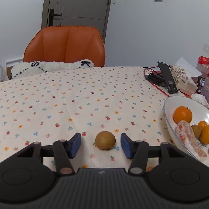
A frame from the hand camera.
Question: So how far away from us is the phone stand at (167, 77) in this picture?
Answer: ~36 cm

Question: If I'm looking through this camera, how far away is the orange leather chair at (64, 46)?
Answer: ~62 cm

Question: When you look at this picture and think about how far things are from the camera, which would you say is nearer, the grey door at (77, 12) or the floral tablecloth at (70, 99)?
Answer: the floral tablecloth

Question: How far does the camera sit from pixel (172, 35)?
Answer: ~73 cm

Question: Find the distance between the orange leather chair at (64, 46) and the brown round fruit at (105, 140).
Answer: ~65 cm

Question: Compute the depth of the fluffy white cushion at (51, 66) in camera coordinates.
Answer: ~55 cm

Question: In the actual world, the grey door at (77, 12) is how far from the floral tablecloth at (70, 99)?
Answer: ~150 cm

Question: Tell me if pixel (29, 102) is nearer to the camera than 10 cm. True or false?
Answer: false

